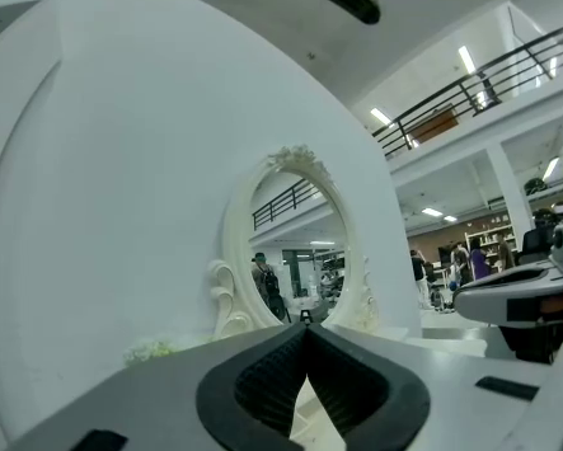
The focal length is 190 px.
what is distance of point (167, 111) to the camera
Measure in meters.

0.519

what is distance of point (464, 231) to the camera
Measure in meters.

4.951

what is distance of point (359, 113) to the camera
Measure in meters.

4.381

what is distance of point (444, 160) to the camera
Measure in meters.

2.212

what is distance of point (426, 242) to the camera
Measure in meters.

5.726

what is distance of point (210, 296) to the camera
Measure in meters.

0.448

